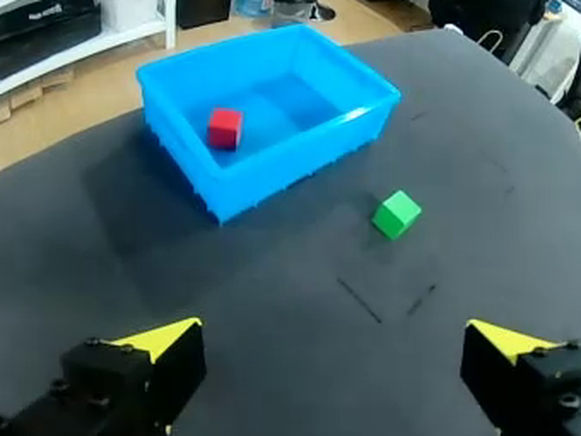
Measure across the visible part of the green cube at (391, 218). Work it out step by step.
True size ≈ 4.3 cm
Opposite edges: (378, 231), (411, 199)
Apparent size = sqrt((411 - 378)^2 + (231 - 199)^2) = 46 px
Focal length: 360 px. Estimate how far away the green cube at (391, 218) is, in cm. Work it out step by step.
Depth = focal length * true size / apparent size = 360 * 4.3 / 46 = 33.7 cm
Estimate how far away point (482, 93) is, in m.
0.59
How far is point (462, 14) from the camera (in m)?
1.65
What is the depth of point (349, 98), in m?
0.42
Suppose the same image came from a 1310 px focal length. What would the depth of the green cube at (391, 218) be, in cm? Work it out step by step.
Depth = focal length * true size / apparent size = 1310 * 4.3 / 46 = 122.5 cm
